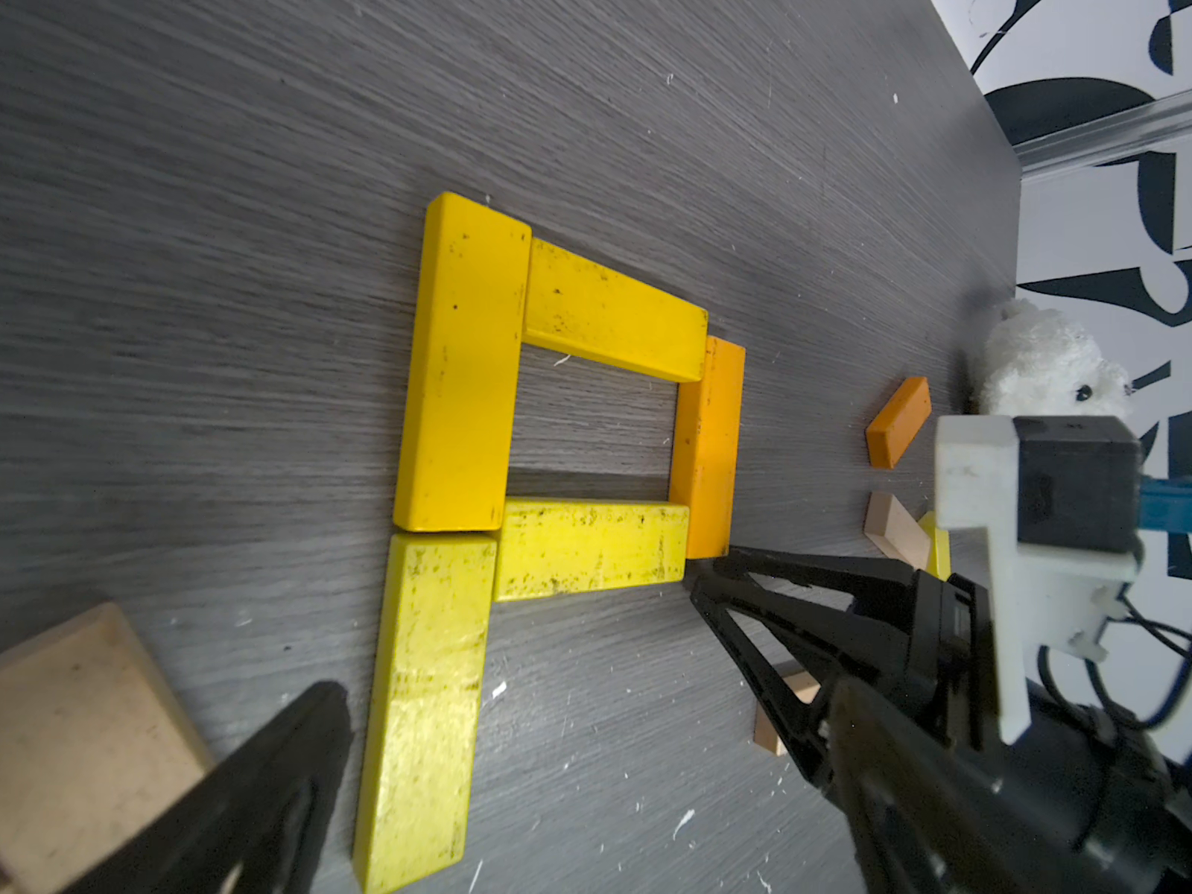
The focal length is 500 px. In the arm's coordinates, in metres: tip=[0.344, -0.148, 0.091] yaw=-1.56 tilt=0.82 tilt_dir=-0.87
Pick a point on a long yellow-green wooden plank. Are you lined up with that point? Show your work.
Long yellow-green wooden plank: pixel (411, 821)
Going straight down, the gripper lands at: (440, 624)
Offset right in the image ≈ -0.008 m
Offset up in the image ≈ -0.050 m
Image right, in the arm's axes = (cos(yaw), sin(yaw)) = (cos(-1.56), sin(-1.56)) = (0.011, -1.000)
Image up, in the arm's axes = (-sin(yaw), cos(yaw)) = (1.000, 0.011)
Move = offset right × image right + offset up × image up = -0.008 × (0.011, -1.000) + (-0.050) × (1.000, 0.011) = (-0.050, 0.007) m
Goal = tip + move = (0.344, -0.148) + (-0.050, 0.007) = (0.294, -0.141) m
Length of the move = √((-0.050)² + 0.007²) = 0.050 m
Lined up (within 0.02 m)? 0.050 ≥ 0.02, so no
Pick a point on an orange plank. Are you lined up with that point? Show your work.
Orange plank: pixel (709, 401)
Going straight down, the gripper lands at: (440, 624)
Offset right in the image ≈ 0.122 m
Offset up in the image ≈ 0.064 m
Image right, in the arm's axes = (cos(yaw), sin(yaw)) = (cos(-1.56), sin(-1.56)) = (0.011, -1.000)
Image up, in the arm's axes = (-sin(yaw), cos(yaw)) = (1.000, 0.011)
Move = offset right × image right + offset up × image up = 0.122 × (0.011, -1.000) + 0.064 × (1.000, 0.011) = (0.065, -0.121) m
Goal = tip + move = (0.344, -0.148) + (0.065, -0.121) = (0.409, -0.269) m
Length of the move = √(0.065² + (-0.121)²) = 0.137 m
Lined up (within 0.02 m)? 0.137 ≥ 0.02, so no
